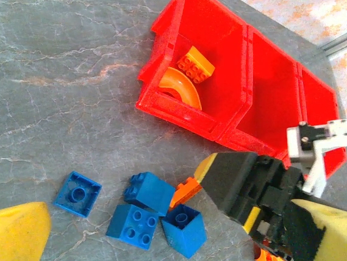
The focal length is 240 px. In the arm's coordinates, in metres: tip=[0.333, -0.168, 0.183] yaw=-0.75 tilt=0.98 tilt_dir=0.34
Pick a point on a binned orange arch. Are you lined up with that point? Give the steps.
Binned orange arch: at (180, 90)
Going straight down, the gripper lands at: (67, 216)
Gap right in the picture ≈ 0.123 m
Gap up in the picture ≈ 0.161 m
Picture right, in the arm's axes = (cos(yaw), sin(yaw)) = (cos(-0.75), sin(-0.75)) = (0.732, -0.682)
Picture up, in the arm's axes = (-sin(yaw), cos(yaw)) = (0.682, 0.732)
Move = gap right × picture right + gap up × picture up = 0.123 × (0.732, -0.682) + 0.161 × (0.682, 0.732) = (0.200, 0.034) m
Target = tip + move = (0.333, -0.168) + (0.200, 0.034) = (0.533, -0.134) m
Length of the move = √(0.200² + 0.034²) = 0.203 m
Lined up (within 0.02 m)? 0.203 ≥ 0.02, so no
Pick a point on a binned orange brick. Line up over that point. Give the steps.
Binned orange brick: at (196, 66)
Going straight down, the gripper lands at: (67, 216)
Gap right in the picture ≈ 0.142 m
Gap up in the picture ≈ 0.199 m
Picture right, in the arm's axes = (cos(yaw), sin(yaw)) = (cos(-0.75), sin(-0.75)) = (0.732, -0.682)
Picture up, in the arm's axes = (-sin(yaw), cos(yaw)) = (0.682, 0.732)
Move = gap right × picture right + gap up × picture up = 0.142 × (0.732, -0.682) + 0.199 × (0.682, 0.732) = (0.240, 0.049) m
Target = tip + move = (0.333, -0.168) + (0.240, 0.049) = (0.573, -0.119) m
Length of the move = √(0.240² + 0.049²) = 0.245 m
Already lined up (within 0.02 m)? 0.245 ≥ 0.02, so no
